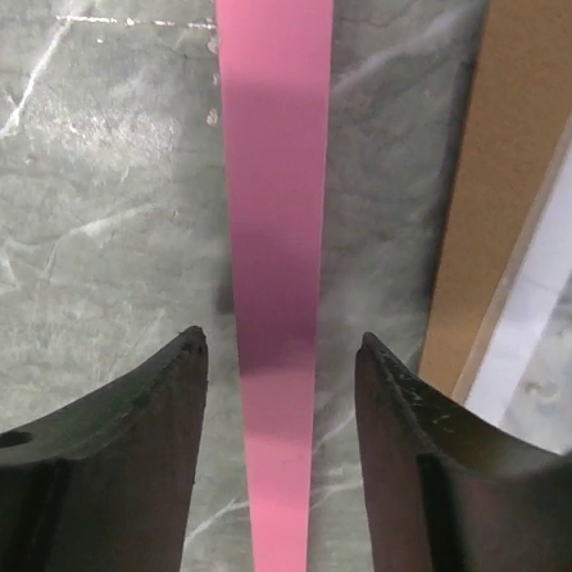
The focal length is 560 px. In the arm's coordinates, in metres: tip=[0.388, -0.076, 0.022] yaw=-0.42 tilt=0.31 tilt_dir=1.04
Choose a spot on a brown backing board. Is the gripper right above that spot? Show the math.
Brown backing board: pixel (557, 1)
Spot straight below the gripper: (282, 340)
Gap right in the picture: about 0.055 m
Gap up in the picture: about 0.083 m
Picture right, in the arm's axes = (cos(yaw), sin(yaw)) = (cos(-0.42), sin(-0.42)) = (0.913, -0.408)
Picture up, in the arm's axes = (-sin(yaw), cos(yaw)) = (0.408, 0.913)
Move = gap right * picture right + gap up * picture up = 0.055 * (0.913, -0.408) + 0.083 * (0.408, 0.913) = (0.084, 0.053) m
Goal = tip + move = (0.388, -0.076) + (0.084, 0.053) = (0.472, -0.023) m
Distance to move = sqrt(0.084^2 + 0.053^2) = 0.099 m
Lined up (within 0.02 m)? 0.099 >= 0.02, so no
